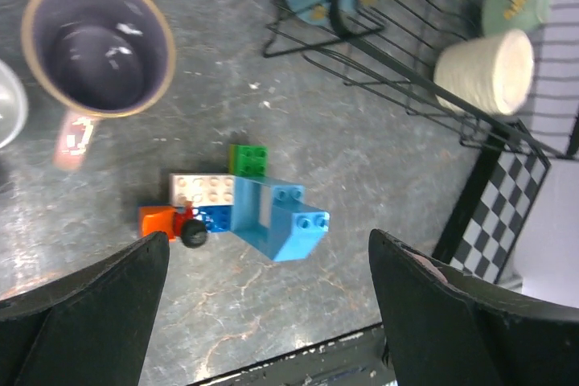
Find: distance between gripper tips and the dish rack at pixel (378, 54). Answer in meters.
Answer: 0.208m
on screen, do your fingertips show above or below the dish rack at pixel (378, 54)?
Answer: below
